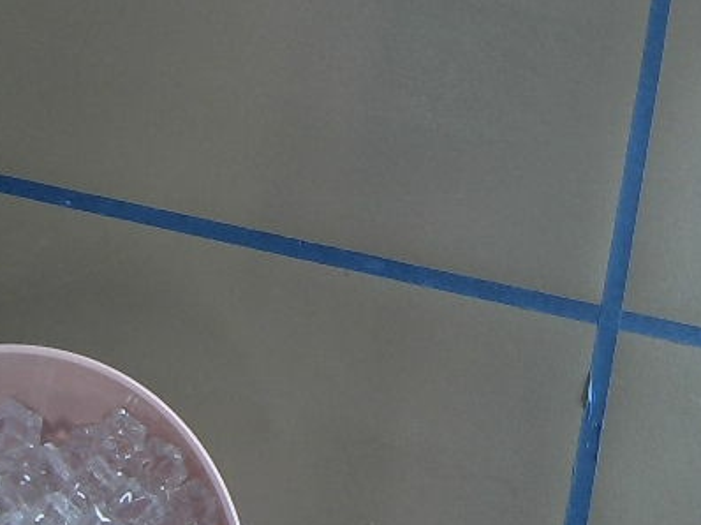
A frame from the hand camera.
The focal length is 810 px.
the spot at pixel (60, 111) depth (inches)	17.5
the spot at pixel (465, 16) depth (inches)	17.7
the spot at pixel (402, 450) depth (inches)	15.9
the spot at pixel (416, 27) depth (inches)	17.7
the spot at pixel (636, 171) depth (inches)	16.9
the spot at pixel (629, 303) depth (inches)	16.4
